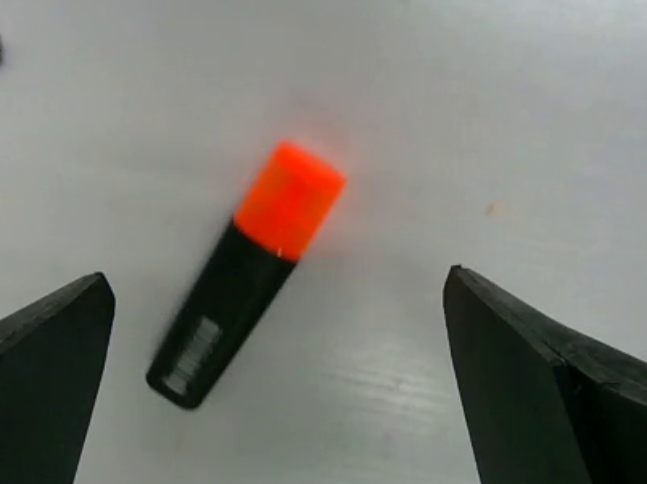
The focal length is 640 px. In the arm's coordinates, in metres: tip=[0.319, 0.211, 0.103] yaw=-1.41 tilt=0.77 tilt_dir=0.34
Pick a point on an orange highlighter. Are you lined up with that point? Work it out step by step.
Orange highlighter: pixel (248, 272)
Going straight down, the gripper lands at: (323, 233)
Error right in the picture ≈ -0.024 m
Error up in the picture ≈ -0.012 m
Picture right, in the arm's axes = (cos(yaw), sin(yaw)) = (cos(-1.41), sin(-1.41)) = (0.160, -0.987)
Picture up, in the arm's axes = (-sin(yaw), cos(yaw)) = (0.987, 0.160)
Move = error right × picture right + error up × picture up = -0.024 × (0.160, -0.987) + (-0.012) × (0.987, 0.160) = (-0.016, 0.022) m
New position = tip + move = (0.319, 0.211) + (-0.016, 0.022) = (0.303, 0.233) m
Length of the move = √((-0.016)² + 0.022²) = 0.027 m
Lined up (within 0.02 m)? 0.027 ≥ 0.02, so no
